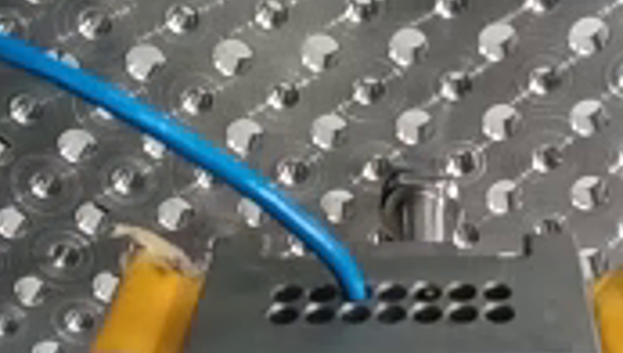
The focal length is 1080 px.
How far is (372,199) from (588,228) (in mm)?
53

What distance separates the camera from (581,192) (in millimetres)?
256

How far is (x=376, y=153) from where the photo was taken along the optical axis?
25.4cm

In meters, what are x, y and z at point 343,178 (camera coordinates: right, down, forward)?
(0.008, 0.000, 0.258)

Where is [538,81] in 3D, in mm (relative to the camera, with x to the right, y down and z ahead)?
(51, -22, 241)

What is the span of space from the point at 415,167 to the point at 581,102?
0.136 ft

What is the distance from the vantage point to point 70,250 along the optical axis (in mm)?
275

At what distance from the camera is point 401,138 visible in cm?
25.1

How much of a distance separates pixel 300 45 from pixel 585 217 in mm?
80

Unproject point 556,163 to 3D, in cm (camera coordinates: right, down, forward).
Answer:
(5.7, -0.3, 25.1)

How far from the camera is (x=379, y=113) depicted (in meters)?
0.249

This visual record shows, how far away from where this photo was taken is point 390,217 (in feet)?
0.844

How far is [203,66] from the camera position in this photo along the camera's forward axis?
248mm

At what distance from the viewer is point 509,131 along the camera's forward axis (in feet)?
0.815

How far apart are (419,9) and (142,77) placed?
0.215 feet

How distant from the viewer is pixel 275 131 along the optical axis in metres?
0.254
